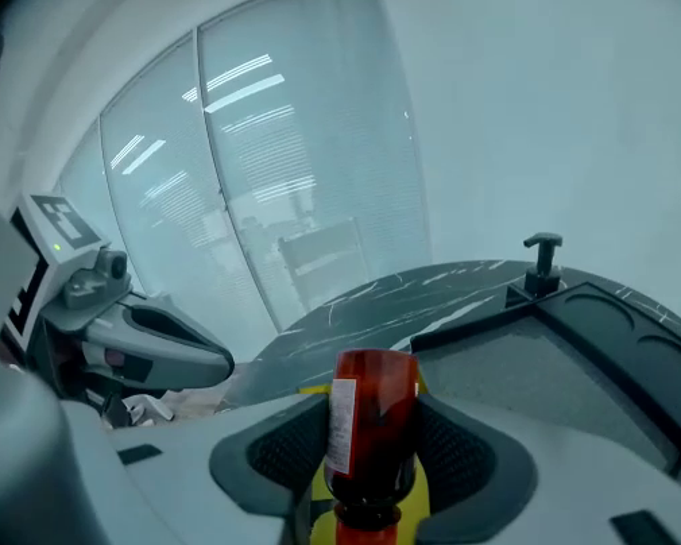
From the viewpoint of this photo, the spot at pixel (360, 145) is 0.993 meters away.
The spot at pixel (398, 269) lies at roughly 1.207 meters from the camera.
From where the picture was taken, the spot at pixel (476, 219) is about 0.954 meters away.
